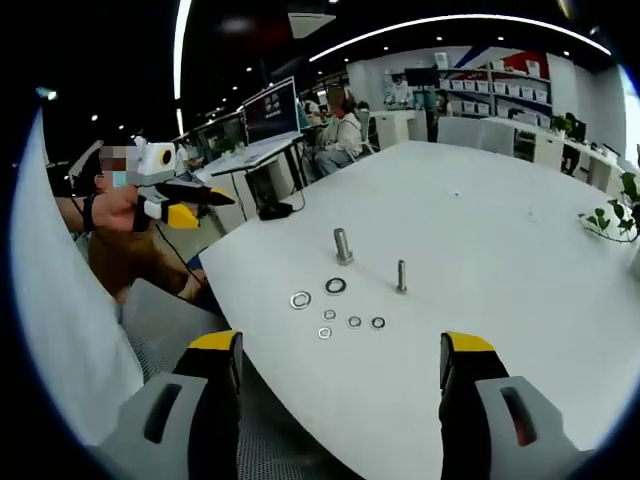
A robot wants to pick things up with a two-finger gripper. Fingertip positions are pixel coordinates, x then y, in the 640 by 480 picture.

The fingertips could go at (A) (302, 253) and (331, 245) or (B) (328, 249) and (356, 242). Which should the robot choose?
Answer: B

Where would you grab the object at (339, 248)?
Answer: [[325, 247], [359, 243]]

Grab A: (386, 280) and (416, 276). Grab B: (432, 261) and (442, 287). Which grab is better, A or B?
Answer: A

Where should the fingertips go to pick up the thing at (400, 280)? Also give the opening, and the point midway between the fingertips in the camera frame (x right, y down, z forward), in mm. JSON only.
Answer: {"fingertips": [[388, 286], [414, 269]], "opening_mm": 51, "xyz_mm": [106, 49, 289]}

